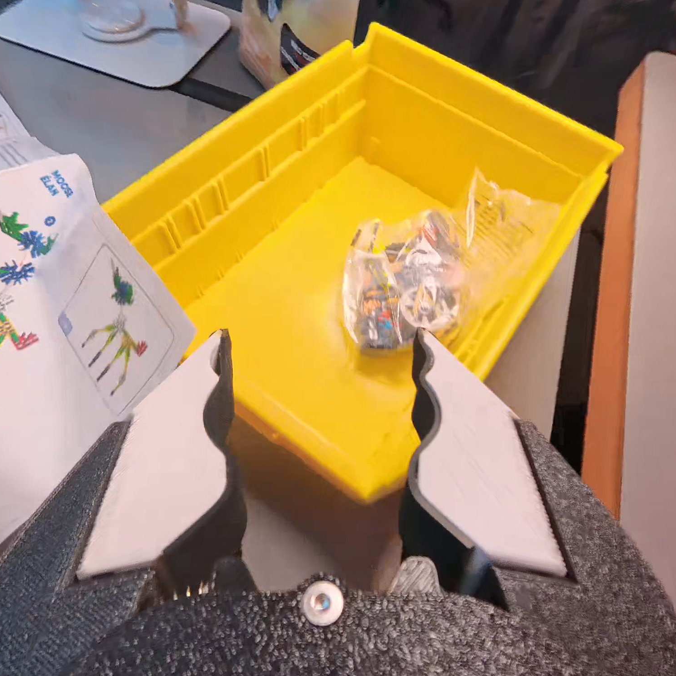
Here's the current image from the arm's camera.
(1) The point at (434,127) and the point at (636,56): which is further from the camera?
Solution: The point at (636,56)
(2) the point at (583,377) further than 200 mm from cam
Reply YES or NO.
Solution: YES
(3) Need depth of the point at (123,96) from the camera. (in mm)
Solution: Roughly 398 mm
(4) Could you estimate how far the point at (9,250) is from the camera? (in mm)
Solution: Roughly 166 mm
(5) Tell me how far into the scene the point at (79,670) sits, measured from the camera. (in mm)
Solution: Roughly 40 mm
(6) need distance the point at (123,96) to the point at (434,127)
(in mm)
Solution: Roughly 323 mm
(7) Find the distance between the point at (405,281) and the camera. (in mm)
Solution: Roughly 277 mm
